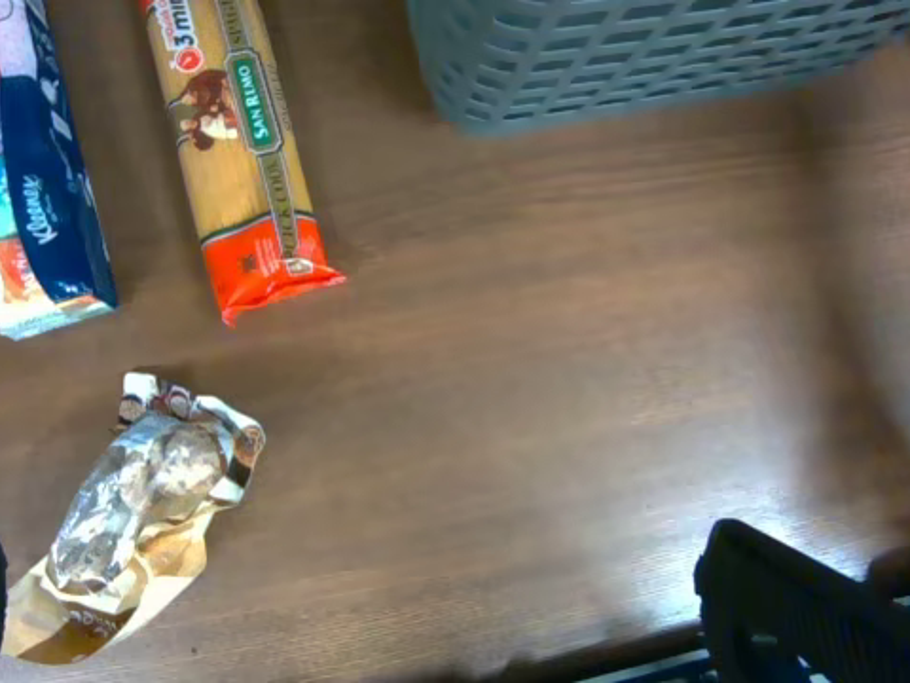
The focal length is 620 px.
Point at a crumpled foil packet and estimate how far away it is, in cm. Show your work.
Location: (150, 498)
Endpoints: (71, 504), (200, 572)
Size in pixels = √((200 - 71)² + (572 - 504)²) = 146 px
True size ≈ 9.0 cm
Depth = focal length · true size / size in pixels = 620 · 9.0 / 146 = 38.2 cm
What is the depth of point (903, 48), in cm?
51.4
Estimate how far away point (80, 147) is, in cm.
45.0
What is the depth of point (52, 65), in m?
0.43
